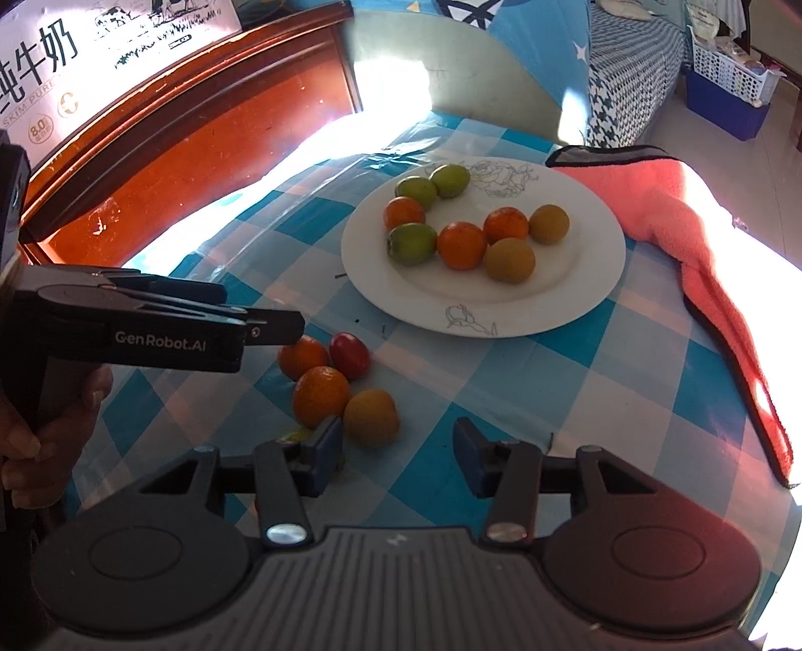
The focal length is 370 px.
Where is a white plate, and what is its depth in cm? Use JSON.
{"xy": [580, 270], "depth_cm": 21.7}
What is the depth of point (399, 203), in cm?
25.7
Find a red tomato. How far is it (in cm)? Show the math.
Pixel: (349, 353)
Edge pixels: (332, 338), (367, 373)
Size in the image = √((367 - 332)² + (373 - 338)²) = 49 px
Physical size ≈ 2.9 cm
Depth = focal length · physical size / size in the image = 370 · 2.9 / 49 = 21.9 cm
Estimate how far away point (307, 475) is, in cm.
8.7
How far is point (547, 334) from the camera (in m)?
0.206
